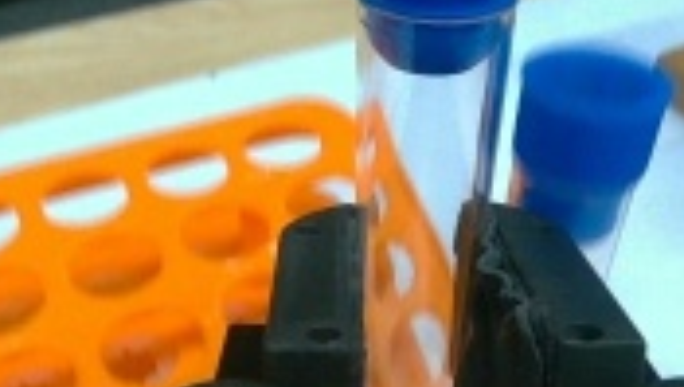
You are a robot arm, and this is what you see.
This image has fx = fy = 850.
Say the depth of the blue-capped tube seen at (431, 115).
Around 2.7 inches
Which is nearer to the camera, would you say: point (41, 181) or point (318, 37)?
Point (41, 181)
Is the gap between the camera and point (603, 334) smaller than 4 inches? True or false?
True
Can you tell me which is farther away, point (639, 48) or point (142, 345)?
Point (639, 48)
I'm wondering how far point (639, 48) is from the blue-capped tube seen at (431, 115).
Around 11.3 inches
